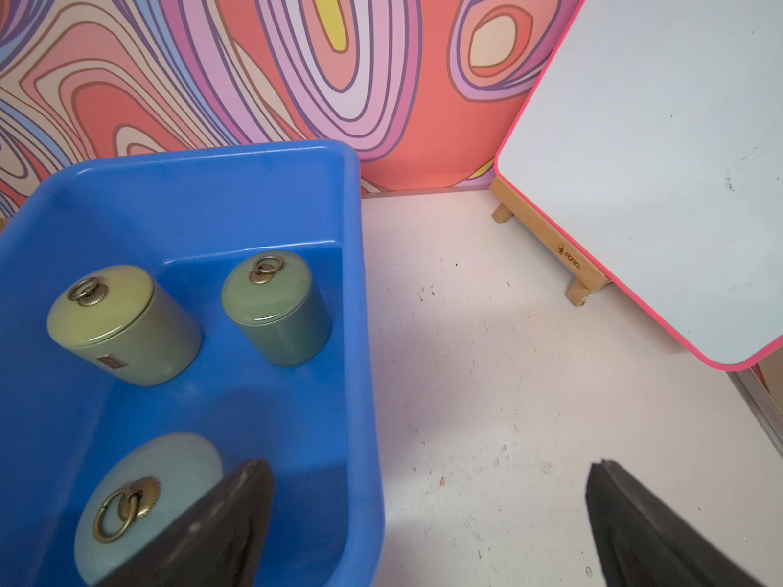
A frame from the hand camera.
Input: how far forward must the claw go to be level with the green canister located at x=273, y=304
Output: Close to 191 mm.
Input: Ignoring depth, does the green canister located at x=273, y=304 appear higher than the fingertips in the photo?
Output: Yes.
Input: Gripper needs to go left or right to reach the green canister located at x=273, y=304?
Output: Pretty sure it's left.
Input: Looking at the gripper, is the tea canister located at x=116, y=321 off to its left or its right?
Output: For the tea canister located at x=116, y=321, it's left.
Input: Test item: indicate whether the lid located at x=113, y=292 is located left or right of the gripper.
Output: Left, that's it.
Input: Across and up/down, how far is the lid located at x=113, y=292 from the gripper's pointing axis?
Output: To line the gripper up with the lid located at x=113, y=292 in its own frame, it should move 282 mm left and 39 mm down.
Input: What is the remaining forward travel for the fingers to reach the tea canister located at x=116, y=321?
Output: Roughly 172 mm.
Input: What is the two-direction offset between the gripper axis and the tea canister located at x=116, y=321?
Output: To line the gripper up with the tea canister located at x=116, y=321 in its own frame, it should move 270 mm left and 55 mm down.
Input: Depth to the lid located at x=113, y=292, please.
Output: Maybe 285 mm.
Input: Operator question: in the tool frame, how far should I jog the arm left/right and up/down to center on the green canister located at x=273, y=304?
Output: Move the gripper 145 mm left and 50 mm down.
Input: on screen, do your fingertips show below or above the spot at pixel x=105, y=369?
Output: The fingertips appear below the spot at pixel x=105, y=369 in the picture.
